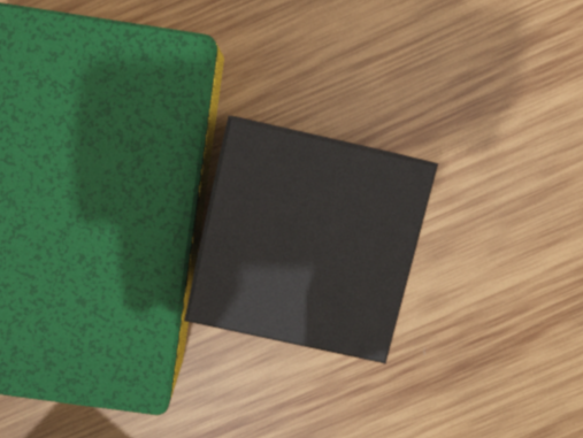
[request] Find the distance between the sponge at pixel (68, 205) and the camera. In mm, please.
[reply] 170 millimeters.
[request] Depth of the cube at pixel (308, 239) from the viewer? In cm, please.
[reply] 15.8 centimeters.
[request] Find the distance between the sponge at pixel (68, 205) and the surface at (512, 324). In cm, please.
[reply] 15.0 centimeters.
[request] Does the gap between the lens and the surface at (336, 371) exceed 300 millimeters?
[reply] No.
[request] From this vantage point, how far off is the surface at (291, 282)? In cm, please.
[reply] 16.0 centimeters.
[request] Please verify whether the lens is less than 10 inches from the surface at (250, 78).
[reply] Yes.
